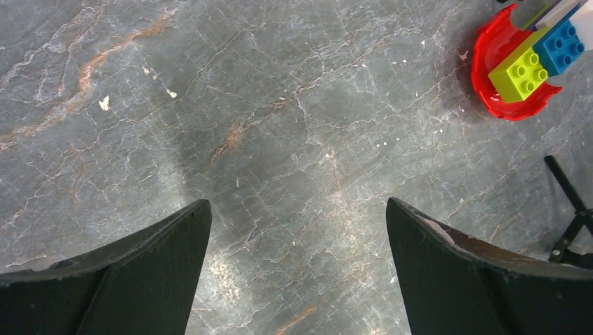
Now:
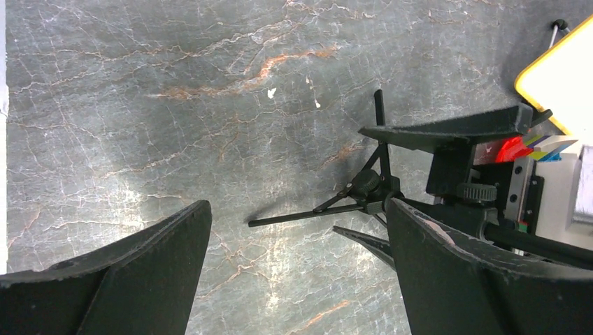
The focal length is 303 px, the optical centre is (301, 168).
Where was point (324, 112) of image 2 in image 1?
[185, 99]
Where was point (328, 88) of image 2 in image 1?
[179, 69]
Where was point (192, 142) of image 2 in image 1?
[32, 193]
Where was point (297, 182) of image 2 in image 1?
[184, 193]
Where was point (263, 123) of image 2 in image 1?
[109, 142]
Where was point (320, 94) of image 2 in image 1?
[171, 80]
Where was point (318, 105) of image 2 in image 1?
[174, 94]
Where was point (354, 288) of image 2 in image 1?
[317, 290]
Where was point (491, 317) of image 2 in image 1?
on the gripper
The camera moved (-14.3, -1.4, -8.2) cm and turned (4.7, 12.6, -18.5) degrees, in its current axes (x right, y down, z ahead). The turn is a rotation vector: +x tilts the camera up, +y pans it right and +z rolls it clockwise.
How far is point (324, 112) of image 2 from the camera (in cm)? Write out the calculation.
Same point in image 1: (185, 99)
Lens distortion: small
Corrected for the turn = (185, 99) rotated by (-4.7, -12.6, 18.5) degrees = (133, 71)
Parallax in x = 133 - 324 = -191 px
Pixels from centre = 133 - 301 = -168 px
Depth = (focal length * move right - pixels from centre * move ahead) / parallax = (303 * (-14.3) - (-168) * (-8.2)) / (-191) = (-4332.9 - 1377.6) / (-191) = -5710.5 / (-191) = 29.9 cm
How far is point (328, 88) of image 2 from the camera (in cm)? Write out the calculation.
Same point in image 1: (179, 69)
Lens distortion: small
Corrected for the turn = (179, 69) rotated by (-4.7, -12.6, 18.5) degrees = (138, 39)
Parallax in x = 138 - 328 = -190 px
Pixels from centre = 138 - 301 = -163 px
Depth = (focal length * move right - pixels from centre * move ahead) / parallax = (303 * (-14.3) - (-163) * (-8.2)) / (-190) = (-4332.9 - 1336.6) / (-190) = -5669.5 / (-190) = 29.8 cm
